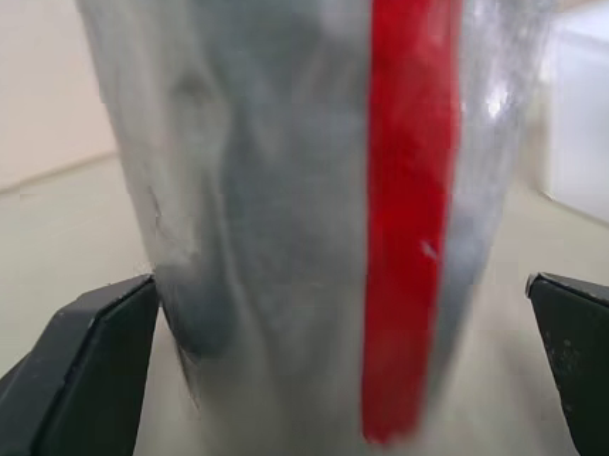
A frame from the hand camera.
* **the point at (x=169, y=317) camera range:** 8.5 cm.
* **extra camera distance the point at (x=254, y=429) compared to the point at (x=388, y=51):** 2.1 cm.
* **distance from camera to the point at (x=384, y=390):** 7.5 cm.
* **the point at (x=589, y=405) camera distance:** 8.0 cm.
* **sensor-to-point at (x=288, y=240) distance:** 6.3 cm.
